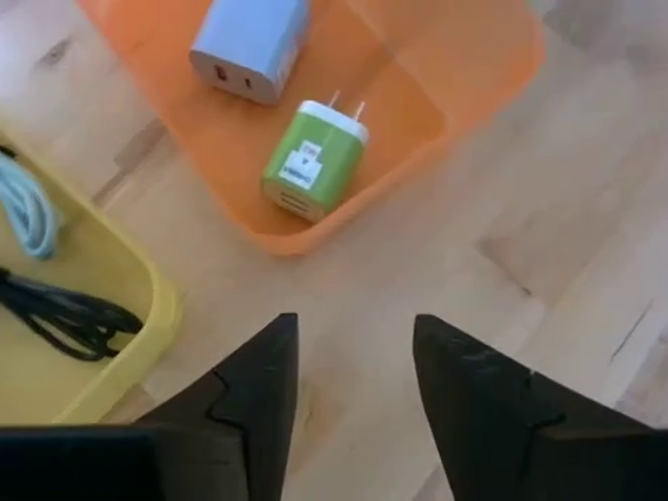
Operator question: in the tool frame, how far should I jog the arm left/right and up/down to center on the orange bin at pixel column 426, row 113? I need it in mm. 43 millimeters right; 45 millimeters up
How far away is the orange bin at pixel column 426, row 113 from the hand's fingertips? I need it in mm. About 147 millimeters
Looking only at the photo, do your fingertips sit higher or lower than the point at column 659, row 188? Lower
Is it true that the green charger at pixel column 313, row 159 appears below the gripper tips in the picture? No
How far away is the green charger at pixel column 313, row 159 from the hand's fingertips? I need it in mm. About 87 millimeters
